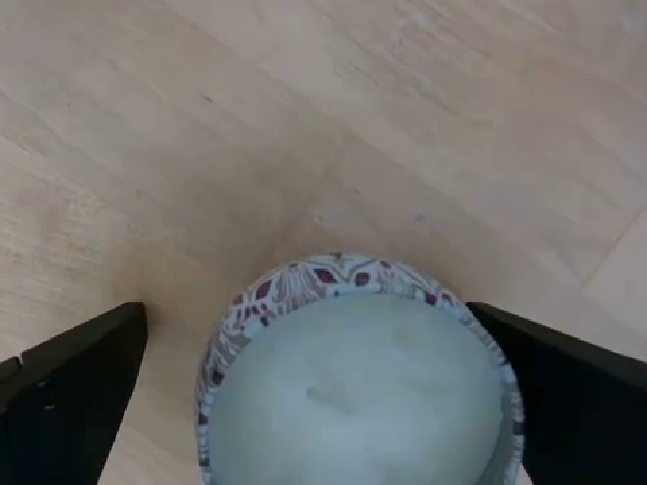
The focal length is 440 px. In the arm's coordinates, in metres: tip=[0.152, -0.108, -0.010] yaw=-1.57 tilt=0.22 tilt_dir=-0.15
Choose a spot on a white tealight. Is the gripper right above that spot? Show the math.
White tealight: at (359, 396)
Spot straight below the gripper: (301, 319)
Offset right in the image ≈ 0.008 m
Offset up in the image ≈ -0.007 m
Image right, in the arm's axes = (cos(yaw), sin(yaw)) = (cos(-1.57), sin(-1.57)) = (0.001, -1.000)
Image up, in the arm's axes = (-sin(yaw), cos(yaw)) = (1.000, 0.001)
Move = offset right · image right + offset up · image up = 0.008 · (0.001, -1.000) + (-0.007) · (1.000, 0.001) = (-0.007, -0.008) m
New position = tip + move = (0.152, -0.108) + (-0.007, -0.008) = (0.145, -0.116) m
Length of the move = √((-0.007)² + (-0.008)²) = 0.011 m
Lined up (within 0.02 m)? 0.011 < 0.02, so yes
